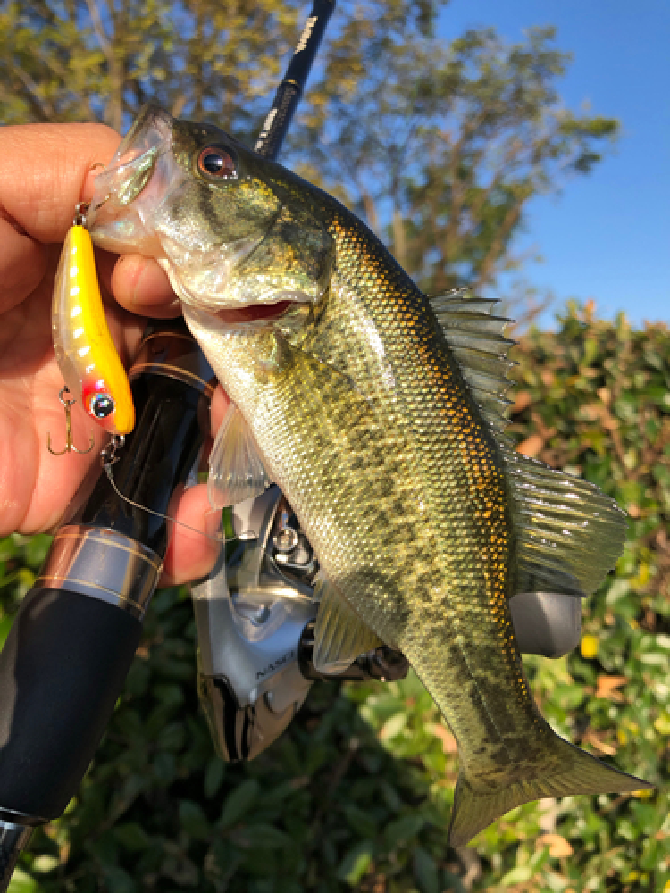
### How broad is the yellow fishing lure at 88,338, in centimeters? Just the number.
1.3

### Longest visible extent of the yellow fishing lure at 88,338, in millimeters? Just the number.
48

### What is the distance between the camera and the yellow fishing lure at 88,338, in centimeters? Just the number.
15.8

